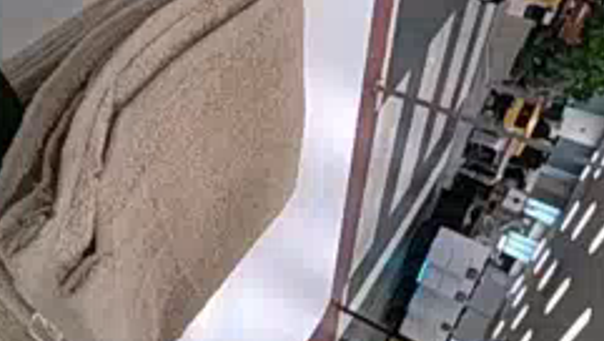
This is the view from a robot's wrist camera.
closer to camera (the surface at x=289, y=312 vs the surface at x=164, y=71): The surface at x=164, y=71
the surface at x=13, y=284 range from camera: 0.17 metres
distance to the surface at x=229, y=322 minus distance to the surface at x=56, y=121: 0.37 metres
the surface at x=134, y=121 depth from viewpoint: 0.20 metres
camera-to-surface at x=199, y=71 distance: 0.23 metres
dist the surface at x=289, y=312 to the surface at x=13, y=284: 0.54 metres
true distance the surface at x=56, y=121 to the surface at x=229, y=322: 0.41 metres
